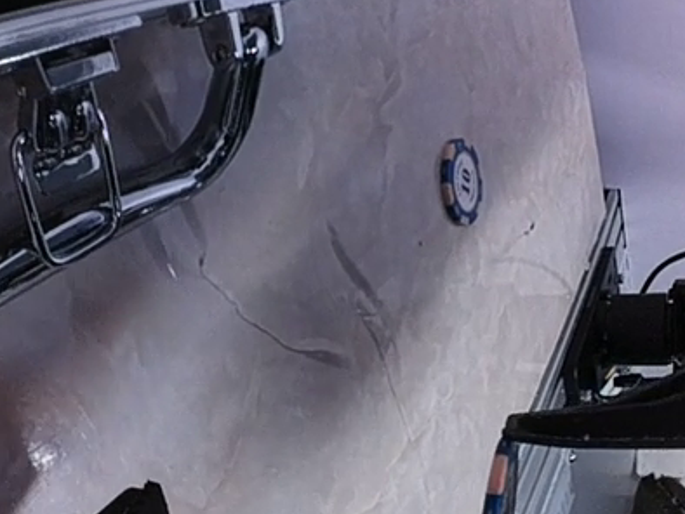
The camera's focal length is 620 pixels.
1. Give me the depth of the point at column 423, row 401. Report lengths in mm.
242 millimeters
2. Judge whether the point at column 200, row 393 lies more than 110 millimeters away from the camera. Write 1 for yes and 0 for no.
1
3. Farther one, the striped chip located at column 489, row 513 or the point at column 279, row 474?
The point at column 279, row 474
